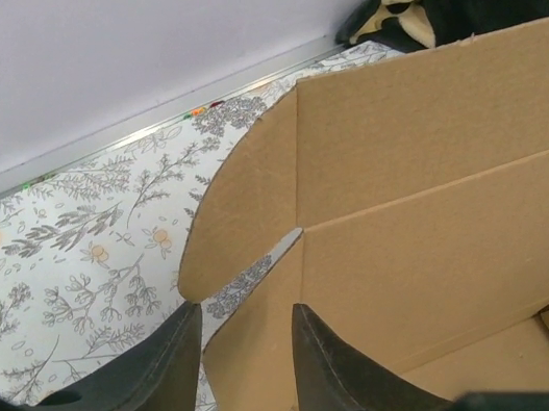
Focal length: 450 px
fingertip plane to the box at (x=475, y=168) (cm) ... 5.6
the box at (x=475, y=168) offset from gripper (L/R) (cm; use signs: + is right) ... +8.8
